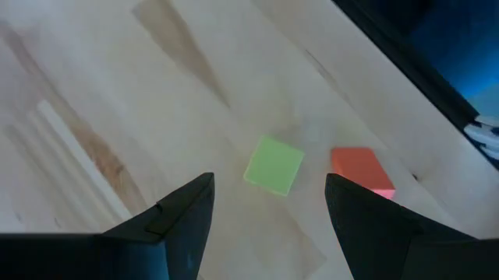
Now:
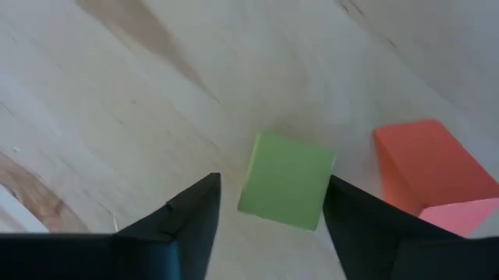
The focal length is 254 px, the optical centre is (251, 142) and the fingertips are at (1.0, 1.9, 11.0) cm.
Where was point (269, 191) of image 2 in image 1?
[263, 170]
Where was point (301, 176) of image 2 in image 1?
[282, 164]
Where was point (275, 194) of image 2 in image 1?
[267, 172]
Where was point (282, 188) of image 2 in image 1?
[271, 169]
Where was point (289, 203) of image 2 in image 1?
[274, 178]
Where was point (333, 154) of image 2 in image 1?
[302, 153]
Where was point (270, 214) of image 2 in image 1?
[263, 183]
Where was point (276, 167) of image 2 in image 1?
[269, 157]
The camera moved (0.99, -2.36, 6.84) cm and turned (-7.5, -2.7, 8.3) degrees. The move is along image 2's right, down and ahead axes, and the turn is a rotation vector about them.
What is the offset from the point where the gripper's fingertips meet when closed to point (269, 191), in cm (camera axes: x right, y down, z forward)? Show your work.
Same point in image 1: (263, 170)
Lens distortion: small
Without the rotation = (263, 170) rotated by (7.5, 2.7, -8.3) degrees = (276, 134)
Disparity in y = 134 - 191 = -57 px
Pixels from centre = 134 - 142 = -8 px
Depth = (focal length * move down - pixels from centre * move ahead) / disparity = (254 * (-2.36) - (-8) * 6.84) / (-57) = (-599.44 - (-54.72)) / (-57) = -544.72 / (-57) = 9.6 cm
Right of the camera = (x - centre x) * depth / focal length = (269 - 251) * 9.6 / 254 = 0.7 cm
Down from the camera = (y - centre y) * depth / focal length = (191 - 142) * 9.6 / 254 = 1.9 cm
From the fingertips = (right, down, depth) - fingertips = (0.7, 1.9, 9.6) - (1.0, 1.9, 11.0) = (-0.3, 0.0, -1.4) cm
Would the fingertips close on that exact spot? yes
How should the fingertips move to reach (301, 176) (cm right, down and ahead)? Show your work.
Same point in image 1: (282, 164)
Lens distortion: small
Without the rotation = (282, 164) rotated by (7.5, 2.7, -8.3) degrees = (295, 125)
Disparity in y = 125 - 176 = -51 px
Pixels from centre = 125 - 142 = -17 px
Depth = (focal length * move down - pixels from centre * move ahead) / disparity = (254 * (-2.36) - (-17) * 6.84) / (-51) = (-599.44 - (-116.28)) / (-51) = -483.16 / (-51) = 9.5 cm
Right of the camera = (x - centre x) * depth / focal length = (301 - 251) * 9.5 / 254 = 1.9 cm
Down from the camera = (y - centre y) * depth / focal length = (176 - 142) * 9.5 / 254 = 1.3 cm
From the fingertips = (right, down, depth) - fingertips = (1.9, 1.3, 9.5) - (1.0, 1.9, 11.0) = (0.9, -0.6, -1.5) cm
Would the fingertips close on that exact spot? maybe
